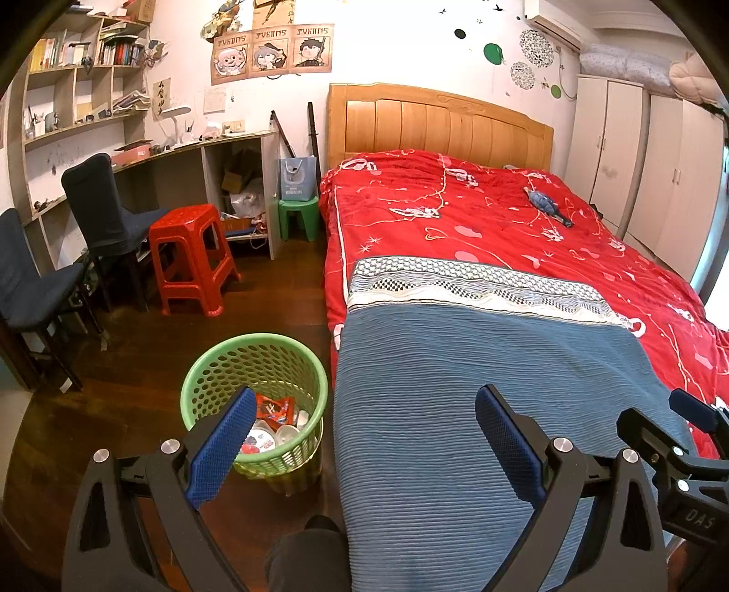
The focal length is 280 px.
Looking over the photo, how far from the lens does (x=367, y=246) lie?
0.692 meters

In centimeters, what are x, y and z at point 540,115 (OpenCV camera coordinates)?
(145.6, -159.3, 153.4)

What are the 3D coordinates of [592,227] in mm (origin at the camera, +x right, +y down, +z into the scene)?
(1270, -456, 1120)

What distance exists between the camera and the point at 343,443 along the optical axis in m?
0.295

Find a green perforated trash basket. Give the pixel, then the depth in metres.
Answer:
[214,378], 0.508 metres

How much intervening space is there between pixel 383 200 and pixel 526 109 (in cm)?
178.4

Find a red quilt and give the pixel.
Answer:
[501, 218]

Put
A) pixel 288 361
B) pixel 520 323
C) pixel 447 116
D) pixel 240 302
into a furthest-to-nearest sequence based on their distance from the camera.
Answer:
pixel 447 116 > pixel 240 302 > pixel 288 361 > pixel 520 323

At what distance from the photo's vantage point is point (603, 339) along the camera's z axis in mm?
417

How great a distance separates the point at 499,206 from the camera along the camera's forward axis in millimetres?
1177

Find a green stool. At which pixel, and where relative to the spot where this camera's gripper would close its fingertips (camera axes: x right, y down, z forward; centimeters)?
(310, 208), offset (-34.0, -68.9, 157.2)

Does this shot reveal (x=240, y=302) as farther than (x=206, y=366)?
Yes

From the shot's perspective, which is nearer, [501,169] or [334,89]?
[334,89]

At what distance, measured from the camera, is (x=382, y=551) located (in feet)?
0.577

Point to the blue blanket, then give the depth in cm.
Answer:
(433, 410), 30.7 cm

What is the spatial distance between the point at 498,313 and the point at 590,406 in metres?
0.236

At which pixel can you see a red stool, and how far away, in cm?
(192,255), 103.3 cm

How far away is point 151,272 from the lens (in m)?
1.447

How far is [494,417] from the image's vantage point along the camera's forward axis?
0.296ft

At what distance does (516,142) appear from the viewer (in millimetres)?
1616

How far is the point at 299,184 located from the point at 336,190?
0.653 metres

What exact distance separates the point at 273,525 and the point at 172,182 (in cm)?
218.5
